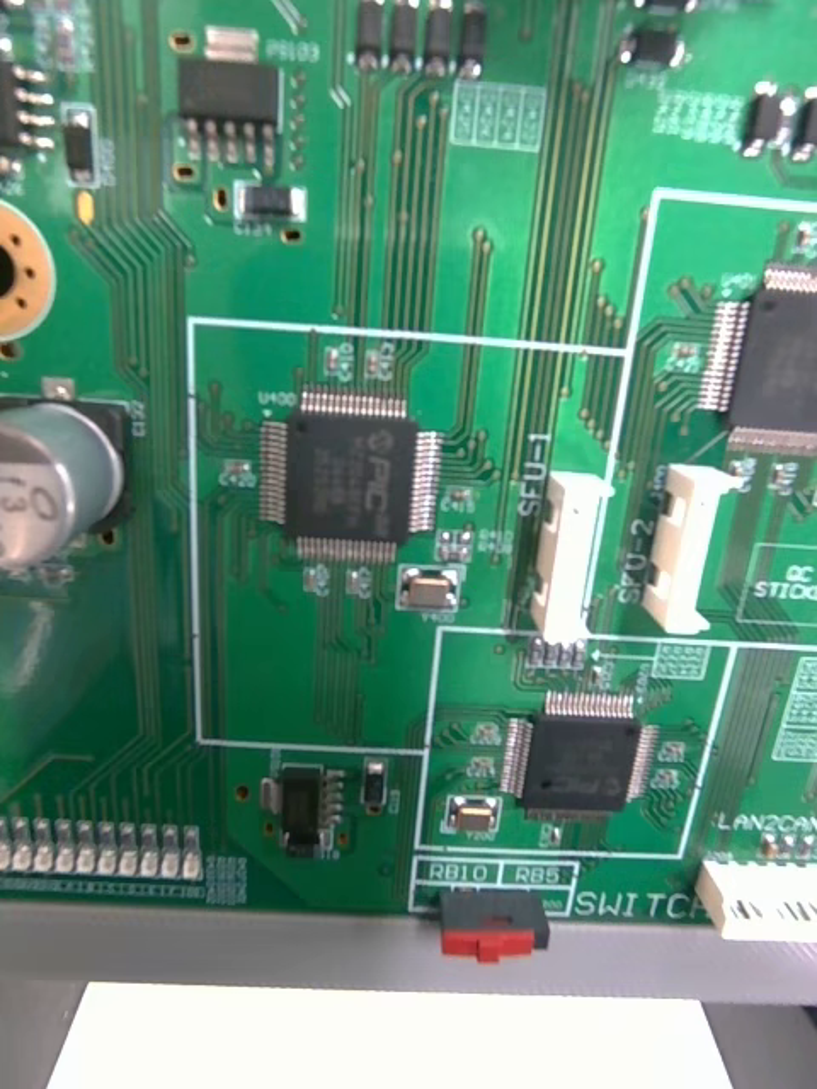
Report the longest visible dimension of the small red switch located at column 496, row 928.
0.010 meters
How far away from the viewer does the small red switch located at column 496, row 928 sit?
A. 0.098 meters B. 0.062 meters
B.
